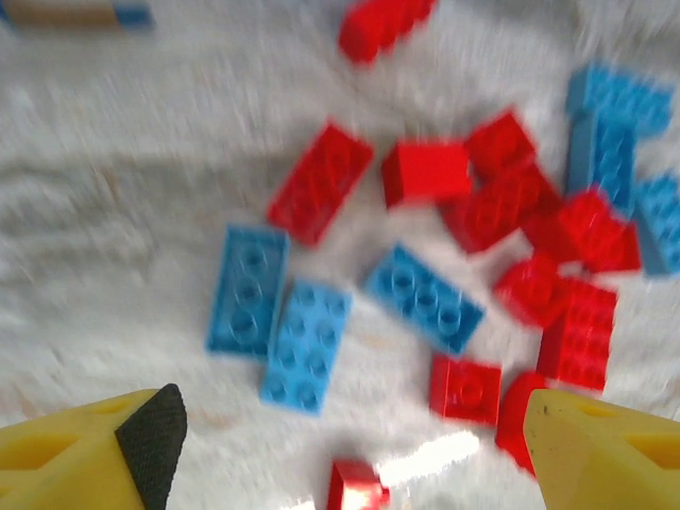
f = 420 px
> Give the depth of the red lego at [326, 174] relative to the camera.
22.4 cm
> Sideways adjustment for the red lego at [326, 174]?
1.3 cm to the left
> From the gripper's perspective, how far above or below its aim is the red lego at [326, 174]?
1.4 cm up
